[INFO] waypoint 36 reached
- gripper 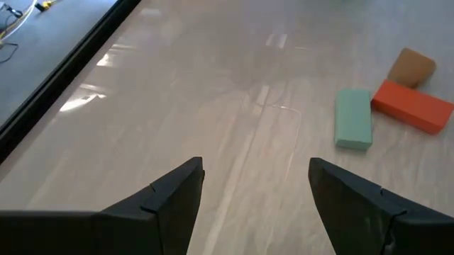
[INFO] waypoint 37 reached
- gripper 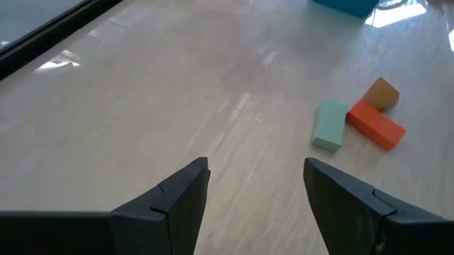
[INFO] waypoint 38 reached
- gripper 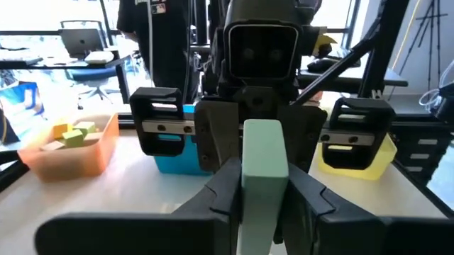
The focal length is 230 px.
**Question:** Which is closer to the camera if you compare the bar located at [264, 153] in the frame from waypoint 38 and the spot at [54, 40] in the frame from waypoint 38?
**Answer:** the bar located at [264, 153] in the frame from waypoint 38

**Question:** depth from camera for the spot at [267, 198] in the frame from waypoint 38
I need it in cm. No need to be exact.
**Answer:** 8cm

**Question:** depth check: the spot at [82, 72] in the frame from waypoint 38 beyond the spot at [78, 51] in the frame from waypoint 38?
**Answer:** yep

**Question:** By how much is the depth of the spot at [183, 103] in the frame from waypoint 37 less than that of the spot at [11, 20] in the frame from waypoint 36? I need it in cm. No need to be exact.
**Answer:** 210cm

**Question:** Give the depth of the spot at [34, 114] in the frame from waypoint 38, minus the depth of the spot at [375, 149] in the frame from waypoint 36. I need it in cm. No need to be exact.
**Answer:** 219cm

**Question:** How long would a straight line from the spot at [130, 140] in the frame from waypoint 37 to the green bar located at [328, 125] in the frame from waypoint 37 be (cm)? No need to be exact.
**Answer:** 22cm

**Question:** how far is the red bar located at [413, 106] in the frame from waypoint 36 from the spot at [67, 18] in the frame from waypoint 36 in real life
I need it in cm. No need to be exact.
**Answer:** 287cm

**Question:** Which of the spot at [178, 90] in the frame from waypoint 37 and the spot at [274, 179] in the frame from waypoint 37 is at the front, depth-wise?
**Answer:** the spot at [274, 179] in the frame from waypoint 37

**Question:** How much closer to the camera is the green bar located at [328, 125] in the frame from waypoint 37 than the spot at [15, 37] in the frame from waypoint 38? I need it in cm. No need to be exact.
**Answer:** 241cm

